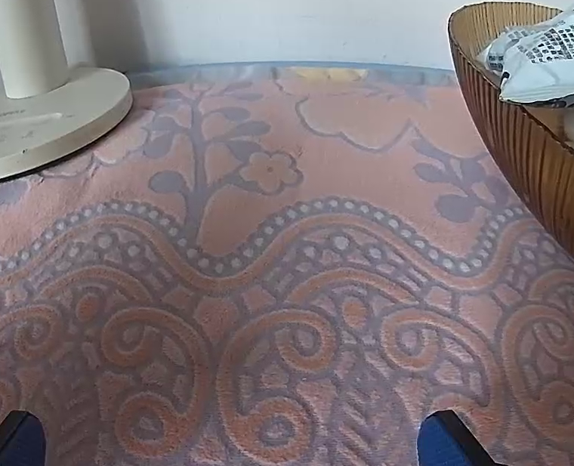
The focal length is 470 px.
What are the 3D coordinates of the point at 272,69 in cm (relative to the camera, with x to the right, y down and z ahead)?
(-0.8, -12.0, 32.8)

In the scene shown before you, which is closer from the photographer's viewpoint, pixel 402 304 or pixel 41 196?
pixel 402 304

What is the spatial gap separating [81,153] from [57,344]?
0.129 meters

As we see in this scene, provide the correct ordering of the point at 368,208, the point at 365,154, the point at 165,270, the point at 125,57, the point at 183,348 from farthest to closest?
the point at 125,57 → the point at 365,154 → the point at 368,208 → the point at 165,270 → the point at 183,348

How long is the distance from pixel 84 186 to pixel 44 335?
0.092m

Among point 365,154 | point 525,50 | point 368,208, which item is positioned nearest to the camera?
point 525,50

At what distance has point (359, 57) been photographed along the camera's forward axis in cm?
35.8

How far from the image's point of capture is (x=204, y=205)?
20.5 centimetres

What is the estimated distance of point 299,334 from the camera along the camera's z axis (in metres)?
0.156

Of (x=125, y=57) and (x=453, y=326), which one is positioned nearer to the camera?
(x=453, y=326)

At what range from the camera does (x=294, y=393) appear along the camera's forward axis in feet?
0.458

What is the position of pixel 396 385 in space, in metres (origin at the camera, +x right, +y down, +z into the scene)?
(0.036, 0.048, 0.142)

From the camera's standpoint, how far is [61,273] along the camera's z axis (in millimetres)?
173

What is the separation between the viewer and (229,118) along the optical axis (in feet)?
0.856

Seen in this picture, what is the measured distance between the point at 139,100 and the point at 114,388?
211 millimetres

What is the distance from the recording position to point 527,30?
13.9 cm

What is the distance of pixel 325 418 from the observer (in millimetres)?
134

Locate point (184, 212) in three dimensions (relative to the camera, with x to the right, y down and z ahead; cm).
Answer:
(-4.5, -0.9, 20.1)

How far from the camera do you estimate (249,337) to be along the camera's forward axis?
15.5cm

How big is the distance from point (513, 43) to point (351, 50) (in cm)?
23.1

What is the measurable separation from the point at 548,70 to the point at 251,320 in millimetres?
128

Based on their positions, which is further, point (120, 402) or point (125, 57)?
point (125, 57)

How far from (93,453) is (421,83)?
0.309 m
